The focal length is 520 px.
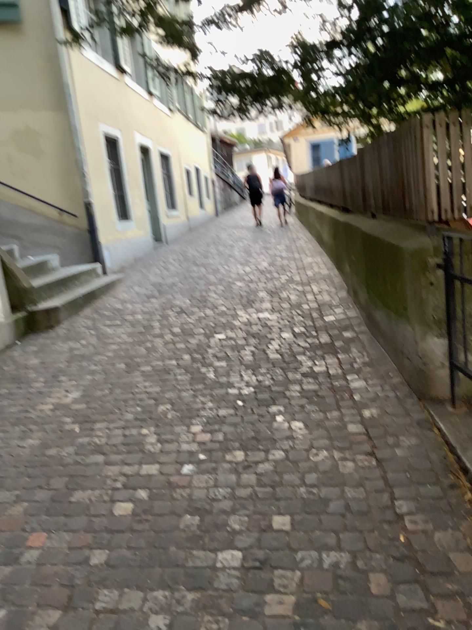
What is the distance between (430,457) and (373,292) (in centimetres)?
163

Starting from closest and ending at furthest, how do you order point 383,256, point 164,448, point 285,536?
point 285,536 < point 164,448 < point 383,256

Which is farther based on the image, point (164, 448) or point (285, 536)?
point (164, 448)

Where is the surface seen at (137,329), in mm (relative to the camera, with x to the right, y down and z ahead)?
(-949, 159, 4980)

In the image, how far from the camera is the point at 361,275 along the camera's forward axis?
13.8ft

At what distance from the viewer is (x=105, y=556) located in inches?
80.3

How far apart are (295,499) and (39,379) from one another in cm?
242

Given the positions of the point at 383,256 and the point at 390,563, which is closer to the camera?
the point at 390,563

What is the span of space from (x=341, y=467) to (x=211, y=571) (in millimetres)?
848

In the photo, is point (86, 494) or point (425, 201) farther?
point (425, 201)

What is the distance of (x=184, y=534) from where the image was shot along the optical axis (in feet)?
6.99

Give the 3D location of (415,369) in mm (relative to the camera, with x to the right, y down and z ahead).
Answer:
(1072, 336, 3127)

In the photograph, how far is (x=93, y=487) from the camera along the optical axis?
2504 millimetres

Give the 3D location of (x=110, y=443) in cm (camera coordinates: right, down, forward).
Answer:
(-70, 72, 290)

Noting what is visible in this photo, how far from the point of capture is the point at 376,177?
3.88 meters

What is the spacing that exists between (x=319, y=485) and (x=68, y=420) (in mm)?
1650

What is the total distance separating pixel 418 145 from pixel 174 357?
236 cm

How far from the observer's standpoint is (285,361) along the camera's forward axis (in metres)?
3.87

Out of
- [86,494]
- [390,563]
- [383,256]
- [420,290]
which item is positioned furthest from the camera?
[383,256]

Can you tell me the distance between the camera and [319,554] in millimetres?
1961

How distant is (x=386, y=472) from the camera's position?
2.41 metres

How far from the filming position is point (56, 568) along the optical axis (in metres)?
2.00

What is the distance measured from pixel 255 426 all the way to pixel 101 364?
1.71 m
